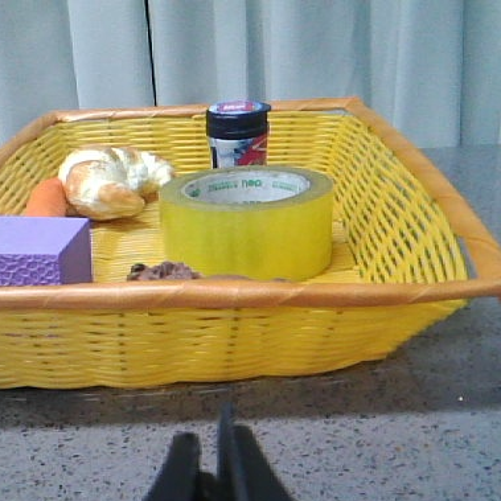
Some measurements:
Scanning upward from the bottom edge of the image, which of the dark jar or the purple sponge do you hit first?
The purple sponge.
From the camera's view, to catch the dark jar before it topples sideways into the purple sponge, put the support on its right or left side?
Left.
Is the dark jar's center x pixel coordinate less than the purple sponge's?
No.
